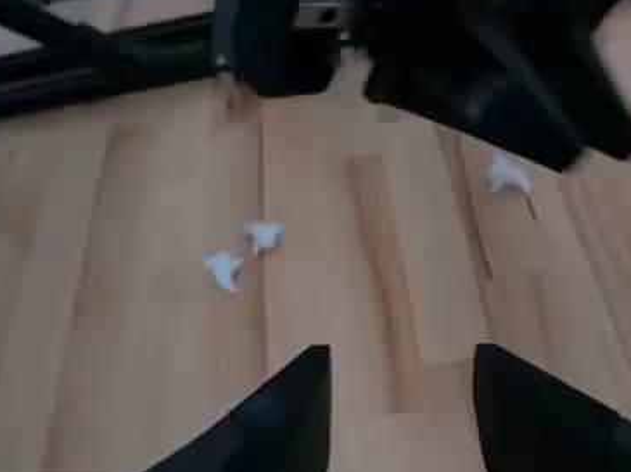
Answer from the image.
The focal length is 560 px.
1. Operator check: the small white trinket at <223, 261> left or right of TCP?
left
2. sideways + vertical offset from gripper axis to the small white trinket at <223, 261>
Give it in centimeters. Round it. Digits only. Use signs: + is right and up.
(-9, -8)
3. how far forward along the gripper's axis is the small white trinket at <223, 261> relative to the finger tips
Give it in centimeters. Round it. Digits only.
27
